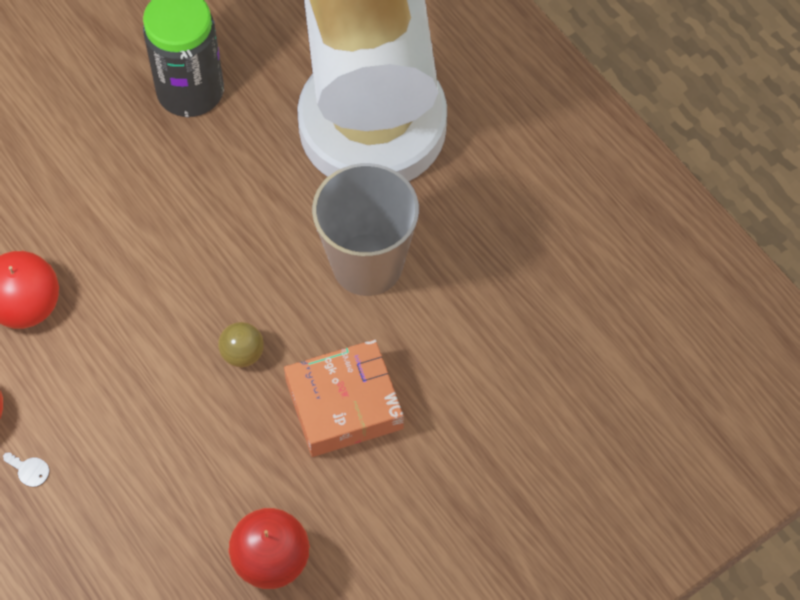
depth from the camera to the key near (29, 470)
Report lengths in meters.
about 1.66 m
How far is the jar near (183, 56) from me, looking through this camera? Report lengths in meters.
about 1.73 m
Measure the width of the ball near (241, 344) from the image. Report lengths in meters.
about 0.04 m
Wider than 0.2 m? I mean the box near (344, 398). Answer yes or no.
no
